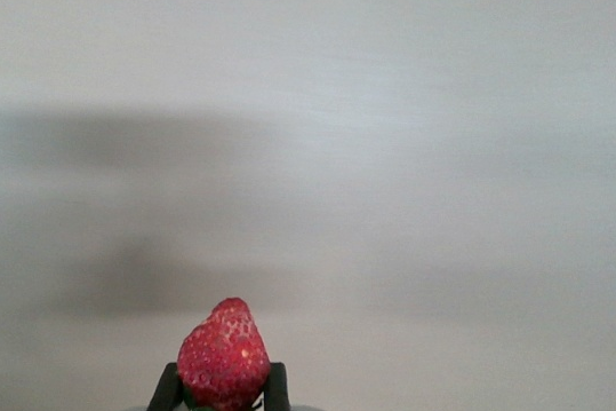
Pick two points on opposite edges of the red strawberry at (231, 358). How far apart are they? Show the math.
True size ≈ 3.0 cm
Endpoints: (182, 380), (263, 344)
Size in the image = √((263 − 182)² + (380 − 344)²) = 89 px
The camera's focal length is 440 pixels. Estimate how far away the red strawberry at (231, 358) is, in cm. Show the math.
Depth = focal length × true size ÷ size in the image = 440 × 3.0 ÷ 89 = 14.8 cm
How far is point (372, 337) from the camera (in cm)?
28.9
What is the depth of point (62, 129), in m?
0.25
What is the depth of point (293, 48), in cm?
24.9
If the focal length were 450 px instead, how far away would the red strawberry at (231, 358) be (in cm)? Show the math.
Depth = focal length × true size ÷ size in the image = 450 × 3.0 ÷ 89 = 15.2 cm
